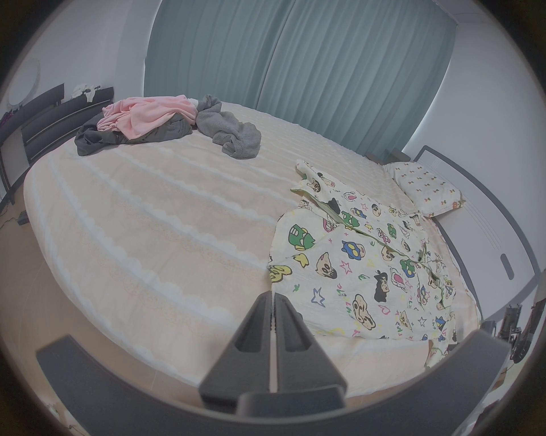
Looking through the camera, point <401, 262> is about 26.4 cm away.
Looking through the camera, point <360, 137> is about 132.3 cm away.
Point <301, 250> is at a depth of 20.9 cm.
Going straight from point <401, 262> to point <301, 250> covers 26.9 cm.
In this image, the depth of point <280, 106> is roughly 126.4 cm.
